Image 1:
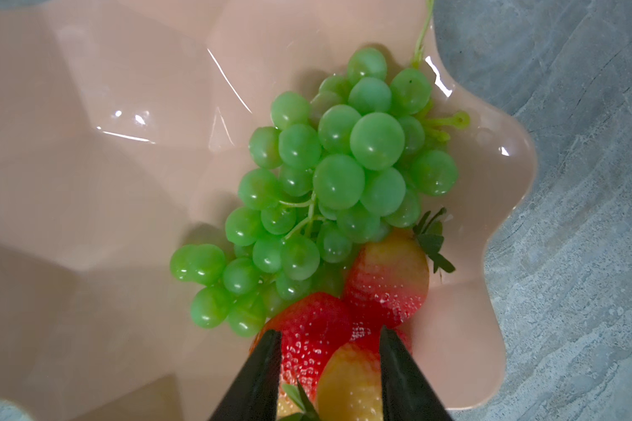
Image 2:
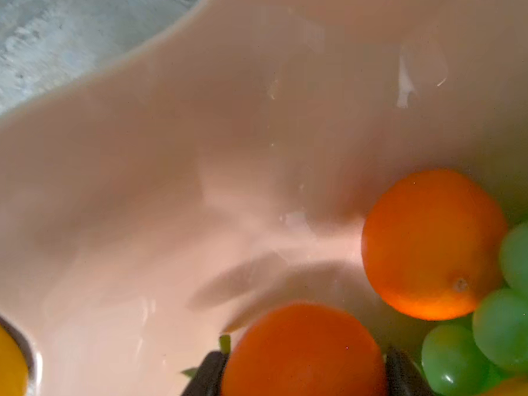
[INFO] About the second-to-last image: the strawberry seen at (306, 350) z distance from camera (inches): 5
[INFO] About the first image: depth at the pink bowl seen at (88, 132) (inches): 5
